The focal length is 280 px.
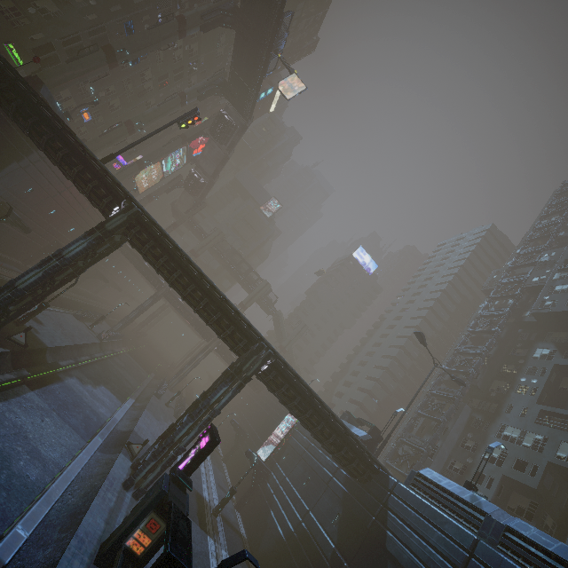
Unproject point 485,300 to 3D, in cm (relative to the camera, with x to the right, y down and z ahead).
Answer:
(3724, 303, 5238)

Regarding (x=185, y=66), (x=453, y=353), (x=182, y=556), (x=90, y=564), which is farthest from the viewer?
(x=185, y=66)

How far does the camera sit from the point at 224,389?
64.7 feet

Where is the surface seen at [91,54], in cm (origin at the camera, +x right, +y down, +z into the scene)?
(-1858, -2219, 2747)

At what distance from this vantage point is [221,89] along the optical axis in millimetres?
43719

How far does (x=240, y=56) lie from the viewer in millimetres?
38688

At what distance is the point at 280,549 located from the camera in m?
22.7

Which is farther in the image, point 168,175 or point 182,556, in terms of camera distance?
point 168,175

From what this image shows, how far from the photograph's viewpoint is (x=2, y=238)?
31.9 meters

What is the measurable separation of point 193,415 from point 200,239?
57739 mm

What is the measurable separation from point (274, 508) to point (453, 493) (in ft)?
55.1

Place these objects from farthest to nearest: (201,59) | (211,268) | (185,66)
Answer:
(211,268) > (201,59) > (185,66)

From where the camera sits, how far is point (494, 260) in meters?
72.9

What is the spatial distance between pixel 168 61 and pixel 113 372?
151ft

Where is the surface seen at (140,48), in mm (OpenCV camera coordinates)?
(-15401, -25318, 30516)

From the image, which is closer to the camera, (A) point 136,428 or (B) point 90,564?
(B) point 90,564

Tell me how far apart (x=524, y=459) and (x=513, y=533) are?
65.3ft

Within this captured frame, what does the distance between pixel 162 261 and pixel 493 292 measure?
5216cm

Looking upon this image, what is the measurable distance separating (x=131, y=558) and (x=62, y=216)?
38.6m

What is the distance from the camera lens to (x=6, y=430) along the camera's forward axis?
1492cm

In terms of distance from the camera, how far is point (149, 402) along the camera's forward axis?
34875mm

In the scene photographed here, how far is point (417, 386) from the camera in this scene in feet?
199
